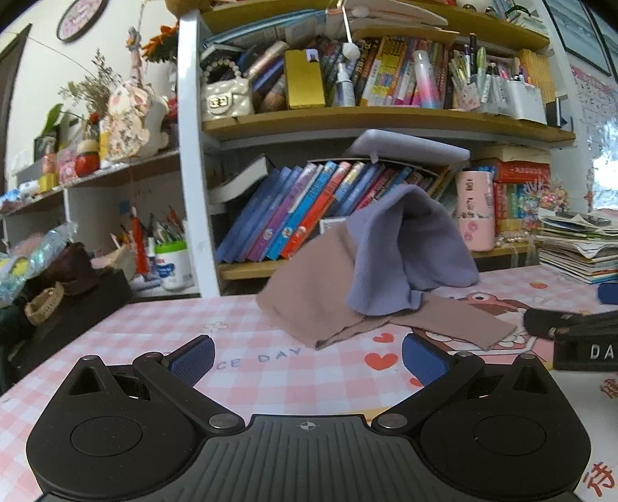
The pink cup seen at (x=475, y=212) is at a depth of 498 millimeters.
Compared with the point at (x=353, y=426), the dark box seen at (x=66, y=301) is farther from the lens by 322 millimeters.
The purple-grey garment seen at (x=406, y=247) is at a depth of 434 millimeters.
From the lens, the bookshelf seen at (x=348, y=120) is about 508 millimeters away.
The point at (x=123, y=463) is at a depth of 38 millimeters.
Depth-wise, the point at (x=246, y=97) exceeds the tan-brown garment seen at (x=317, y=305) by 91 millimeters.
